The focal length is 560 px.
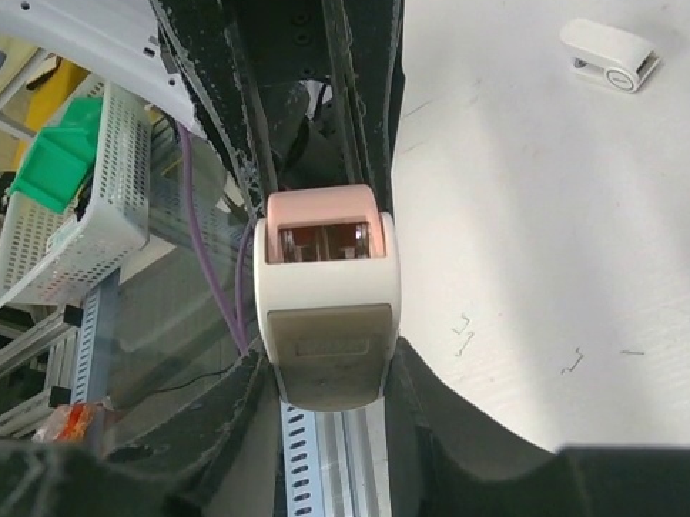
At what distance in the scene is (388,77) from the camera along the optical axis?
0.144 meters

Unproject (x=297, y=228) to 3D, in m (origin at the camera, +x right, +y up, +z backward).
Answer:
(-0.010, 0.006, -0.111)

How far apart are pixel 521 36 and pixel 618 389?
312 mm

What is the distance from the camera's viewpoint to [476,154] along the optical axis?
46.4cm

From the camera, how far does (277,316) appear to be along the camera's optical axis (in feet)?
0.342

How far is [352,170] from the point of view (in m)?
0.148

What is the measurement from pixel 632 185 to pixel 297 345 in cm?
33.3

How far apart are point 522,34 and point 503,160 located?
0.124m

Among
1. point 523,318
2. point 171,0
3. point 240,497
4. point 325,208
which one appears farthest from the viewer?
point 523,318

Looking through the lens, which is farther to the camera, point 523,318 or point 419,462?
point 523,318

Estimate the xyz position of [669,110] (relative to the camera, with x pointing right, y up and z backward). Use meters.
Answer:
(0.219, 0.100, -0.376)

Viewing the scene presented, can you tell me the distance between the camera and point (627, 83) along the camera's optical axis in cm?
39.2

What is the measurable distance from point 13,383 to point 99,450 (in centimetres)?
27.7

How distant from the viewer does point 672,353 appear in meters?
0.317

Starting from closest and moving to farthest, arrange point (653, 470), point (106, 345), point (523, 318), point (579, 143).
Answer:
point (653, 470), point (523, 318), point (579, 143), point (106, 345)

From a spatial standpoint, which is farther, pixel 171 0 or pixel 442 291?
pixel 442 291

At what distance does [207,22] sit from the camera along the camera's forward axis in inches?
5.32

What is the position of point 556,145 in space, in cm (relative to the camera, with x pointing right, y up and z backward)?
(15.9, 8.4, -42.0)

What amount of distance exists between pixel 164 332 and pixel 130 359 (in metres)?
0.071

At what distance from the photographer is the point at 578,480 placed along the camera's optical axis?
3.3 cm

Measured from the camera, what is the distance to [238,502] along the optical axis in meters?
0.066

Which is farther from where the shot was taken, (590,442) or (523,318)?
(523,318)

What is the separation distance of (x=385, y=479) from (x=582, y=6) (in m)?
0.405
